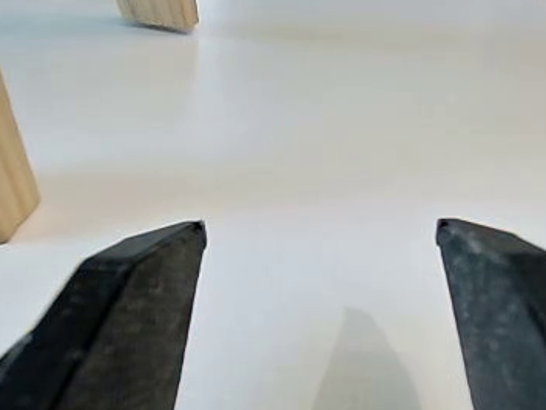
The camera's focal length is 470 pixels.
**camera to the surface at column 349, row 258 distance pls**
I'd say 0.156 m.

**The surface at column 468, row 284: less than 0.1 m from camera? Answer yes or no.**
yes

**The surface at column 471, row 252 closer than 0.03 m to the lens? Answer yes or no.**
no

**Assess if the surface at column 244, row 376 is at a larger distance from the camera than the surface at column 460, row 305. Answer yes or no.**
yes

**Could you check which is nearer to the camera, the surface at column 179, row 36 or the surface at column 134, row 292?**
The closer one is the surface at column 134, row 292.

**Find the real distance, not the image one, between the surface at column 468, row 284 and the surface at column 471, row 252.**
About 0.007 m.

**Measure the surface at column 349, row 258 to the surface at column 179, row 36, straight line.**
It's about 0.212 m.

